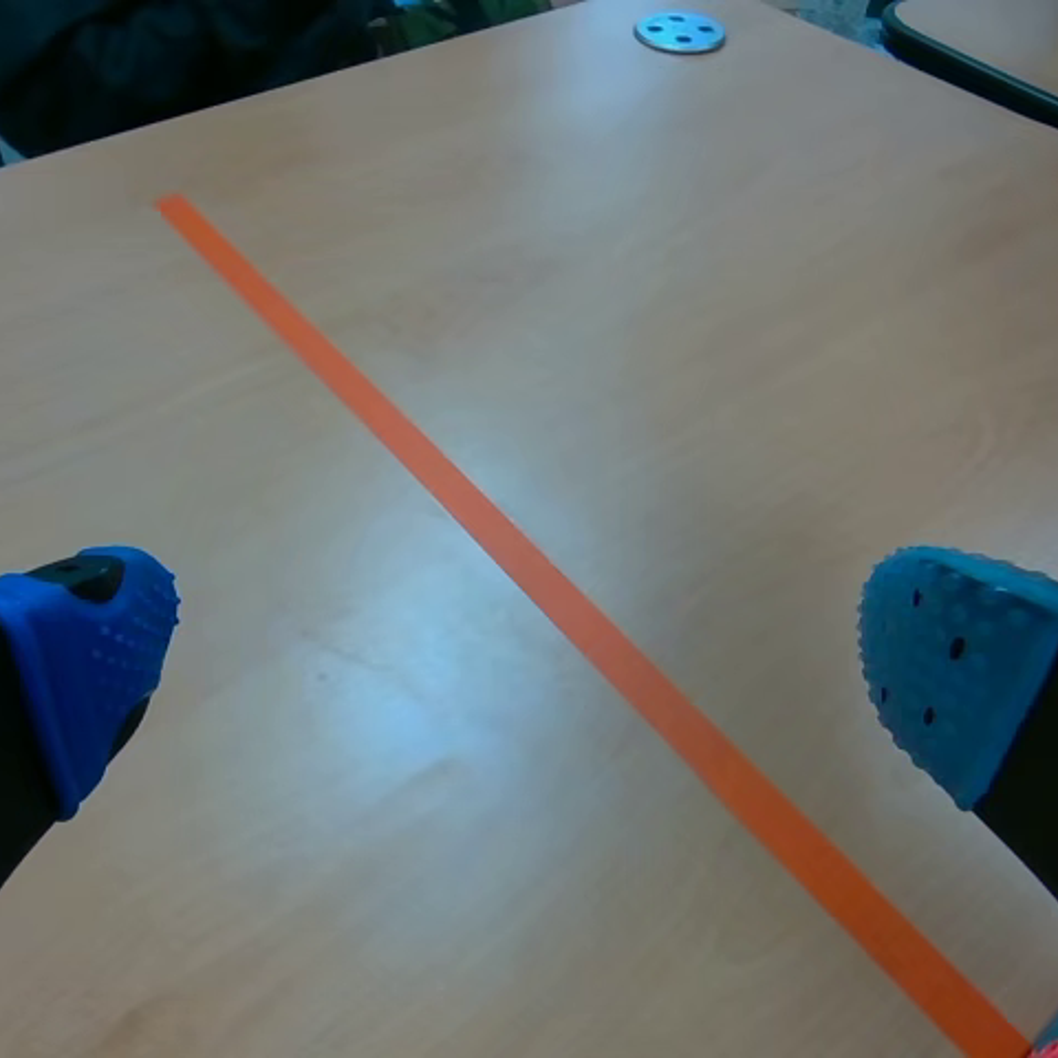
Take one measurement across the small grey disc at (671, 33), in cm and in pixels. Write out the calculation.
Real size ≈ 7.3 cm
Endpoints: (635, 33), (724, 33)
Size in pixels = 724 − 635 = 89 px
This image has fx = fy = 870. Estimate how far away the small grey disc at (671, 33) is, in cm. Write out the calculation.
Distance = focal length × real size / size in pixels = 870 × 7.3 / 89 = 71.4 cm
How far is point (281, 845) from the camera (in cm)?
29.6
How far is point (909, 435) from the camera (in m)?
0.425
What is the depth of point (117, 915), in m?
0.281
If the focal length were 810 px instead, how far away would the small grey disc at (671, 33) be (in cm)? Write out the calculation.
Distance = focal length × real size / size in pixels = 810 × 7.3 / 89 = 66.4 cm
